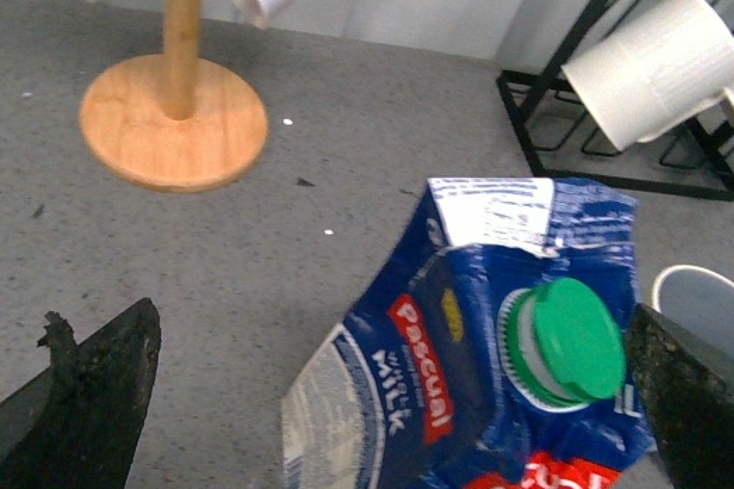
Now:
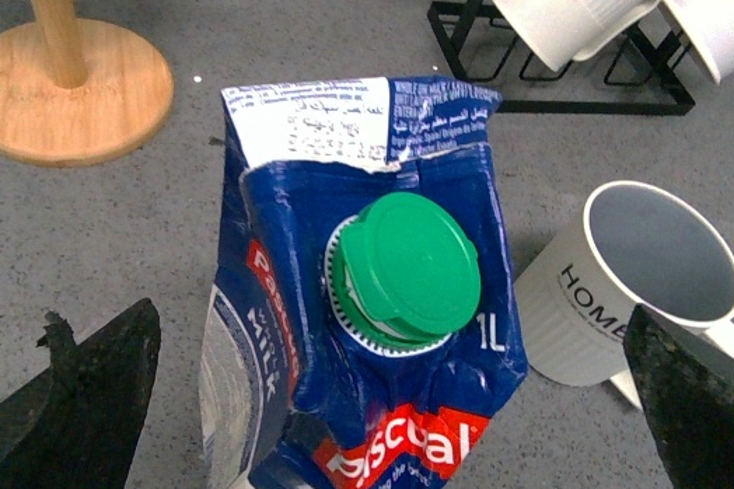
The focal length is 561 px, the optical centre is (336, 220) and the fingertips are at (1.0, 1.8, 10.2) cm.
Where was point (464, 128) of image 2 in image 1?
[611, 227]
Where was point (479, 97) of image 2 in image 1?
[624, 202]
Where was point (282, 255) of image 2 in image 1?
[476, 320]
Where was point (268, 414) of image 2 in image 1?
[394, 445]
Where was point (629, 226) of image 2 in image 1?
[690, 307]
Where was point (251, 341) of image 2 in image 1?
[372, 378]
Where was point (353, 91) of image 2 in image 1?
[527, 189]
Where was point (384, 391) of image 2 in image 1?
[534, 439]
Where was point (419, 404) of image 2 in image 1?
[555, 453]
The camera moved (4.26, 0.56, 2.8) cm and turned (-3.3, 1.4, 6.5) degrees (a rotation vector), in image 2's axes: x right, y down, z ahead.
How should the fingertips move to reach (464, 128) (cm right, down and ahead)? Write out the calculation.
Match in image 1: (611, 227)
Lens distortion: small
Corrected for the turn = (611, 227) rotated by (3.3, -1.4, -6.5) degrees = (592, 165)
Shift in x = 592 − 464 = 128 px
Pixels from centre = 592 − 336 = 256 px
Depth = (focal length × move right − pixels from centre × move ahead) / shift = (561 × 4.26 − 256 × 2.8) / 128 = (2389.86 − 716.8) / 128 = 1673.06 / 128 = 13.1 cm
Right of the camera = (x − centre x) × depth / focal length = (464 − 336) × 13.1 / 561 = 3.0 cm
Down from the camera = (y − centre y) × depth / focal length = (128 − 220) × 13.1 / 561 = -2.1 cm
From the fingertips = (right, down, depth) − fingertips = (3.0, -2.1, 13.1) − (1.0, 1.8, 10.2) = (2.0, -3.9, 2.9) cm
Would closing now pinch that exact spot? no
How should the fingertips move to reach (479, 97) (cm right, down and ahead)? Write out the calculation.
Match in image 1: (624, 202)
Lens distortion: small
Corrected for the turn = (624, 202) rotated by (3.3, -1.4, -6.5) degrees = (603, 138)
Shift in x = 603 − 479 = 124 px
Pixels from centre = 603 − 336 = 267 px
Depth = (focal length × move right − pixels from centre × move ahead) / shift = (561 × 4.26 − 267 × 2.8) / 124 = (2389.86 − 747.6) / 124 = 1642.26 / 124 = 13.2 cm
Right of the camera = (x − centre x) × depth / focal length = (479 − 336) × 13.2 / 561 = 3.4 cm
Down from the camera = (y − centre y) × depth / focal length = (97 − 220) × 13.2 / 561 = -2.9 cm
From the fingertips = (right, down, depth) − fingertips = (3.4, -2.9, 13.2) − (1.0, 1.8, 10.2) = (2.4, -4.7, 3.0) cm
Would closing now pinch that exact spot? no
